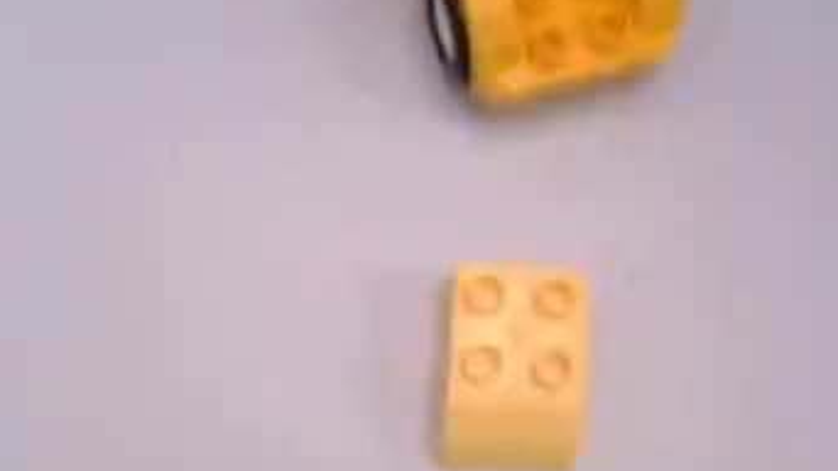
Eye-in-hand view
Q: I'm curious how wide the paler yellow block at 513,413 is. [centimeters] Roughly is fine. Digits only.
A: 3
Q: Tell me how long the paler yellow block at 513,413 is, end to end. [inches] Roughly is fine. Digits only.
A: 2
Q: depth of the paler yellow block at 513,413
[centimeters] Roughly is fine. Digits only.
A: 22
